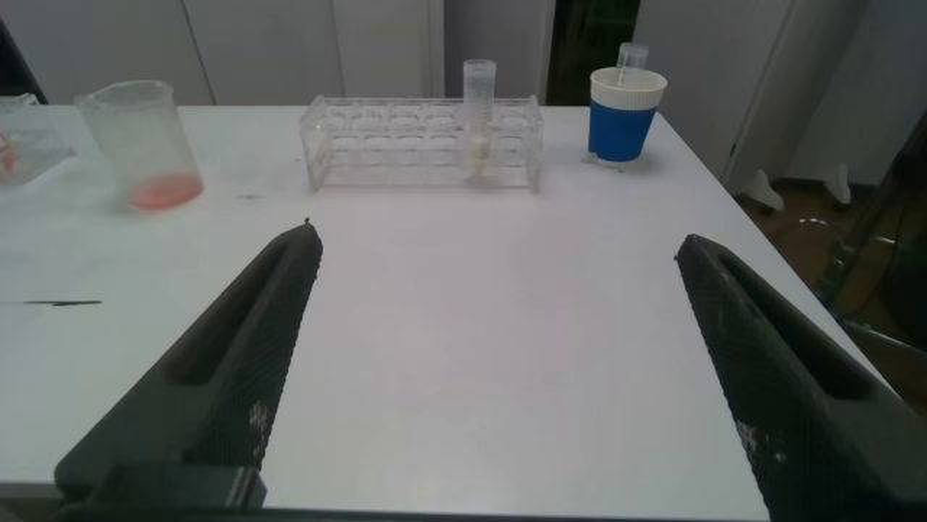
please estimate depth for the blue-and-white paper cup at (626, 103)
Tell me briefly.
Roughly 47.9 cm.
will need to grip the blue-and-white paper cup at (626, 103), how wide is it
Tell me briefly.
Somewhere near 6.2 cm.
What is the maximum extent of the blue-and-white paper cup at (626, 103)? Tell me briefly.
Around 9.6 cm, longest side.
